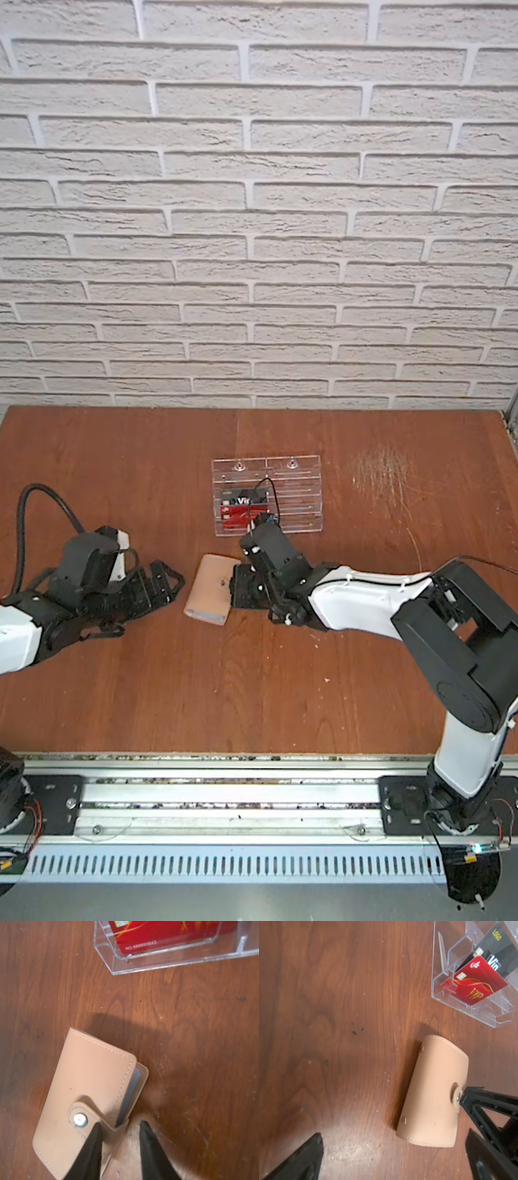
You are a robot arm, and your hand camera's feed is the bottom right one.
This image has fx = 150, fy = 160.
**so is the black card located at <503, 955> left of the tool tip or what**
No

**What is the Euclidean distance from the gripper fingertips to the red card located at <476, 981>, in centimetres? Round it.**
20

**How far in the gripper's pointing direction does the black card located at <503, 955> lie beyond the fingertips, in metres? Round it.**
0.14

